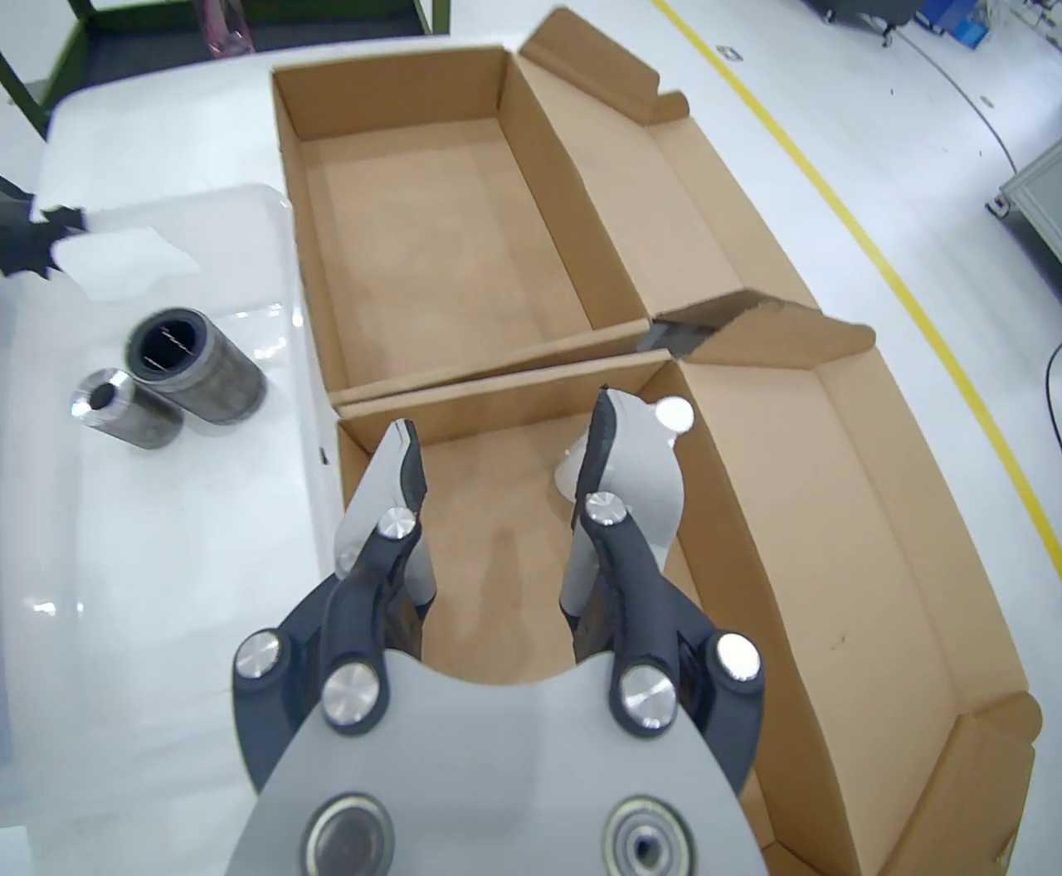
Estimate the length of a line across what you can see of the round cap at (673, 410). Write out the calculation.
Physical span ~ 1.7 cm
Edge pixels: (663, 397), (688, 431)
Span in pixels = sqrt((688 - 663)**2 + (431 - 397)**2) = 42 px
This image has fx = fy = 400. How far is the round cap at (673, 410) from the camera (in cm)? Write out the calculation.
Distance = focal length * physical span / span in pixels = 400 * 1.7 / 42 = 16.2 cm
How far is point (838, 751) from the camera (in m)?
0.193
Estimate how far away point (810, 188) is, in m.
1.469
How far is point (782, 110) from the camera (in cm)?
165.8
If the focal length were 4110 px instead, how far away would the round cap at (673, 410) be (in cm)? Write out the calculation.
Distance = focal length * physical span / span in pixels = 4110 * 1.7 / 42 = 166.4 cm
